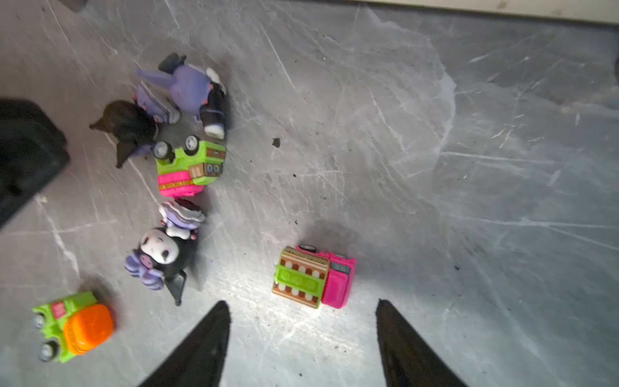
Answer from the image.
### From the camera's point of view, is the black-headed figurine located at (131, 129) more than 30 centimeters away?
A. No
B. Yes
A

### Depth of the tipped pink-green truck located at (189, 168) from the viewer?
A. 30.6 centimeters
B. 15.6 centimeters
B

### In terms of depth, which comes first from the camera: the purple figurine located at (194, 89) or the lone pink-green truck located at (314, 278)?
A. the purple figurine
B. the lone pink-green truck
B

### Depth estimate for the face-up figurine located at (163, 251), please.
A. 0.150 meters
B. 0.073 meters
A

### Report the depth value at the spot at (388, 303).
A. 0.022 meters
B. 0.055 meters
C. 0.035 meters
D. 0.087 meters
D

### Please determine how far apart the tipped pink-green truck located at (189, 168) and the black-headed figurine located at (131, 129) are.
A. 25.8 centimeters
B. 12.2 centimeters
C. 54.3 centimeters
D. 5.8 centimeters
D

